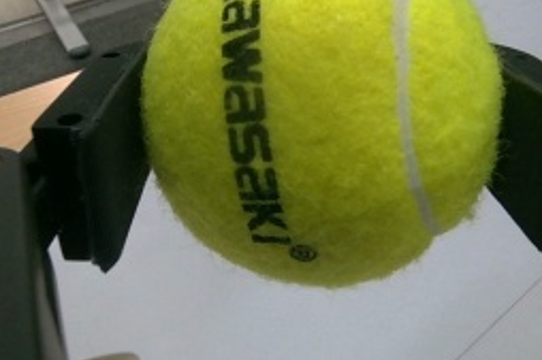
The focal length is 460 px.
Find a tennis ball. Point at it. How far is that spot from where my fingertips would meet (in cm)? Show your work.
Where the fingertips would meet: pixel (299, 93), depth ≈ 10.8 cm
Tennis ball: pixel (321, 86), depth ≈ 7.1 cm
Forward = object depth - fingertip depth = 7.1 - 10.8 = -3.7 cm
Right of the fingertips ≈ 0.2 cm
Down from the fingertips ≈ 0.1 cm
Straight-line distance = √(forward² + right² + down²) = √((-3.7)² + 0.2² + 0.1²) = 3.7 cm
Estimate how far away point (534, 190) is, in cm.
8.9
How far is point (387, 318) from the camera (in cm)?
28.3
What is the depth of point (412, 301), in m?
0.29
